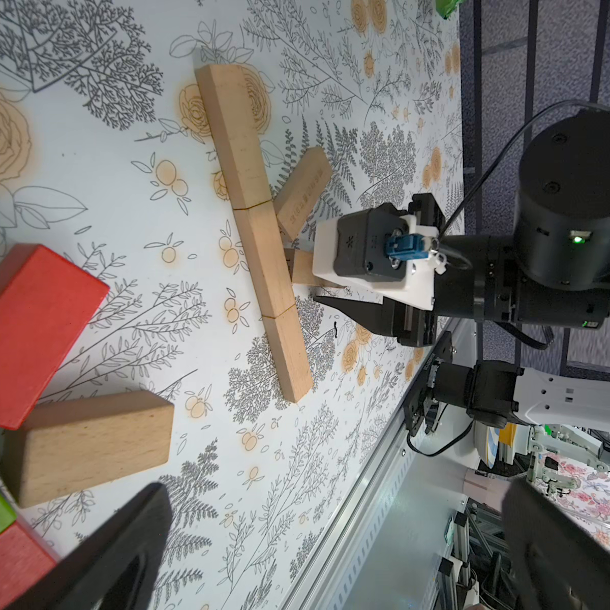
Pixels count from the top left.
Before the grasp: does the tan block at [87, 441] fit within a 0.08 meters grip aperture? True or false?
true
